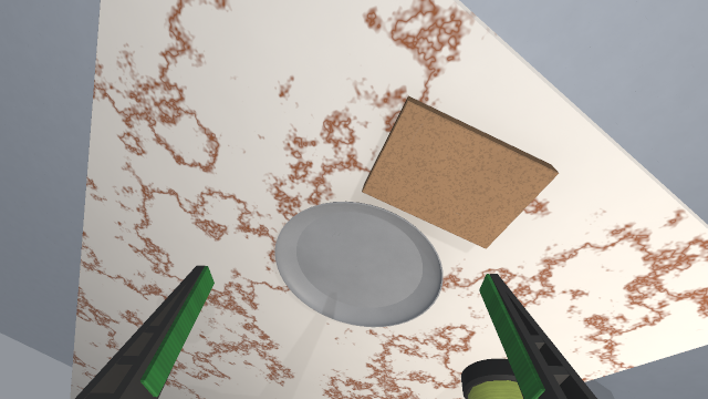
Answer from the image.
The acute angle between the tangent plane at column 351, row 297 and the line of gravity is 90°.
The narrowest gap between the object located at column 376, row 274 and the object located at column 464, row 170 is 0.006 metres.
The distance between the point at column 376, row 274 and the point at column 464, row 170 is 0.136 metres.
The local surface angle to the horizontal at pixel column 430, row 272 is 29°.
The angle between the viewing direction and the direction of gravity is 34°.
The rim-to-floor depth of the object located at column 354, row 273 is 0.011 metres.
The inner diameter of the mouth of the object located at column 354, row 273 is 0.156 metres.
